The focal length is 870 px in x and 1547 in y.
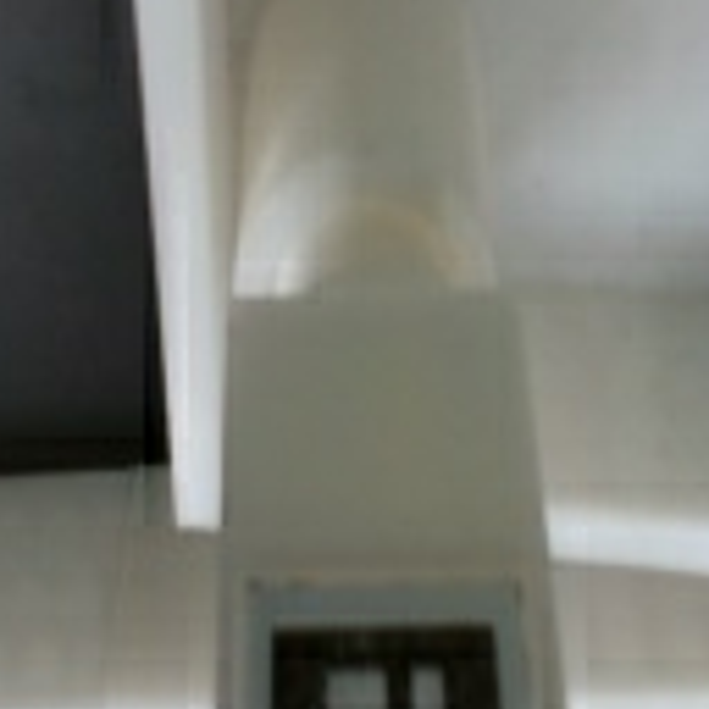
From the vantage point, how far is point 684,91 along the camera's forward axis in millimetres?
124

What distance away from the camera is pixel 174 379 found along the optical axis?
0.109 metres

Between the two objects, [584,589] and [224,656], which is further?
[584,589]

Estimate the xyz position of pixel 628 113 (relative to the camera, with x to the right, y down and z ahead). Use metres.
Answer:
(0.039, -0.019, 0.126)

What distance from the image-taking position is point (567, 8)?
119 millimetres

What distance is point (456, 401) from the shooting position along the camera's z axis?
8.1cm

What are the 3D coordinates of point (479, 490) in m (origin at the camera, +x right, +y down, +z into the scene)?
(0.011, 0.007, 0.078)

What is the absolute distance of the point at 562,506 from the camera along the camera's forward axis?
12.0 centimetres

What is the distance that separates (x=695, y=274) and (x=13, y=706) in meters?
0.117

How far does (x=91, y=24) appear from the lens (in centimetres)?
12.1

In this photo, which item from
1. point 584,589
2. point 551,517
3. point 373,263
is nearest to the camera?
point 373,263

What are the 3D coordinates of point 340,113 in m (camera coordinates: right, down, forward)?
(-0.002, -0.015, 0.098)

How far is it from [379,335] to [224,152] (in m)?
0.031

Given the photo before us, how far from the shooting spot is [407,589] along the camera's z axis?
0.243 feet

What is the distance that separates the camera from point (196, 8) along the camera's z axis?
0.089 m

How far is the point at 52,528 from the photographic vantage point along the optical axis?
0.512 feet

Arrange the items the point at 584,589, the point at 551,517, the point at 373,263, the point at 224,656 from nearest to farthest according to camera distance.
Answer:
the point at 224,656, the point at 373,263, the point at 551,517, the point at 584,589

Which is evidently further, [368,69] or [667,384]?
[667,384]

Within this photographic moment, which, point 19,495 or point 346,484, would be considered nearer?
point 346,484

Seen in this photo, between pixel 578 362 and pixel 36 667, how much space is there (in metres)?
0.093

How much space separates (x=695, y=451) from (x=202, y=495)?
0.068 meters

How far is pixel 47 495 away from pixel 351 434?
0.097 m

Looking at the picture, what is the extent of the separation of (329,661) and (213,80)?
0.044m
